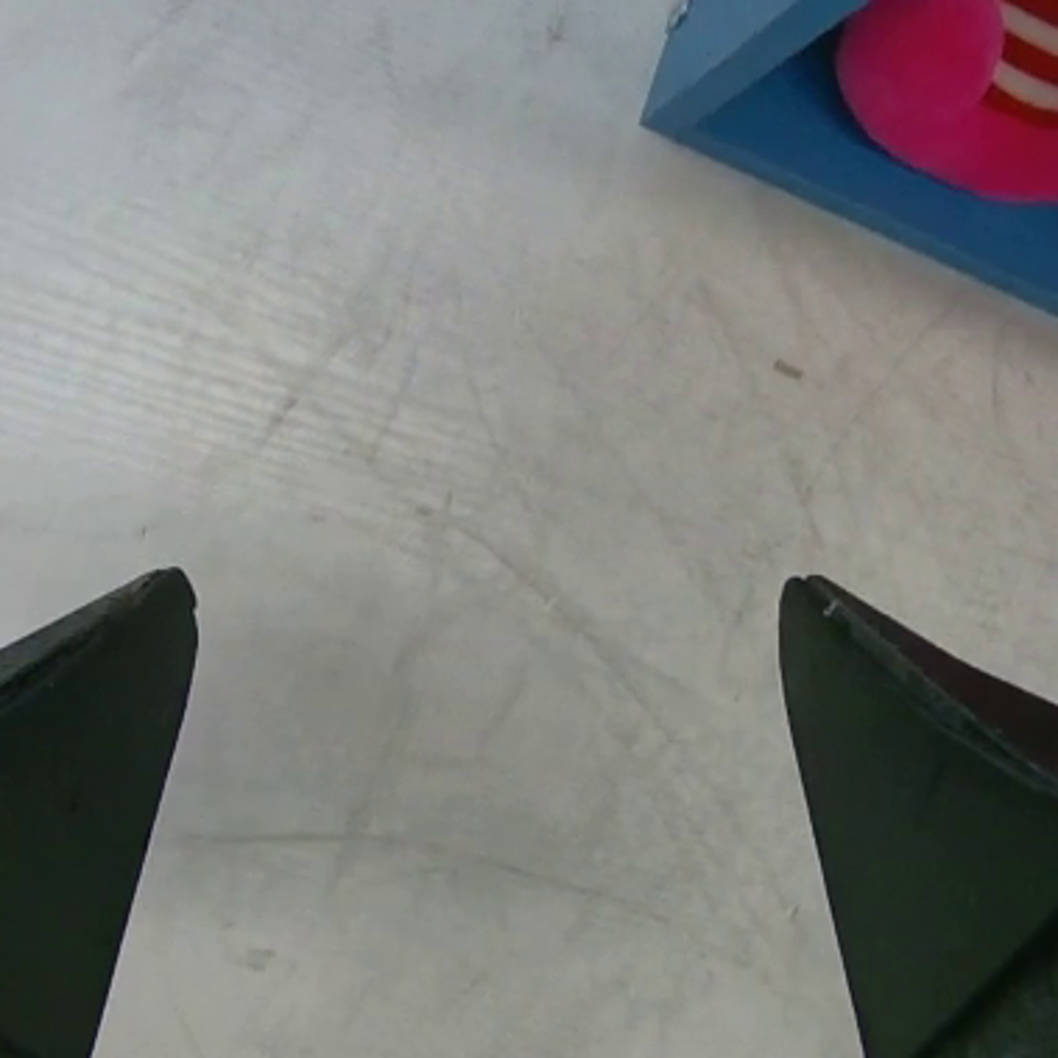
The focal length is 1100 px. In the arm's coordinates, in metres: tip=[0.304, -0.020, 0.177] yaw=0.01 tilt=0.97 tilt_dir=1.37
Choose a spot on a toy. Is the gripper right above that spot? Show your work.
Toy: at (1000, 68)
Spot straight below the gripper: (346, 557)
Offset right in the picture ≈ 0.161 m
Offset up in the picture ≈ 0.132 m
Picture right, in the arm's axes = (cos(yaw), sin(yaw)) = (cos(0.01), sin(0.01)) = (1.000, 0.010)
Picture up, in the arm's axes = (-sin(yaw), cos(yaw)) = (-0.010, 1.000)
Move = offset right × picture right + offset up × picture up = 0.161 × (1.000, 0.010) + 0.132 × (-0.010, 1.000) = (0.160, 0.134) m
Goal = tip + move = (0.304, -0.020) + (0.160, 0.134) = (0.464, 0.114) m
Length of the move = √(0.160² + 0.134²) = 0.209 m
Lined up (within 0.02 m)? 0.209 ≥ 0.02, so no
